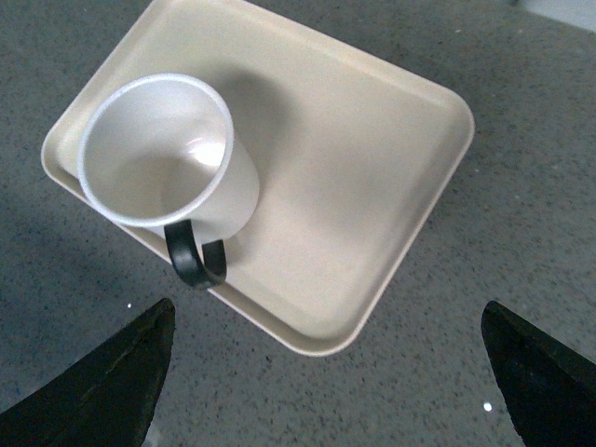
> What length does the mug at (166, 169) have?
11.6 centimeters.
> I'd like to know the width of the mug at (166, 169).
8.2 centimeters.
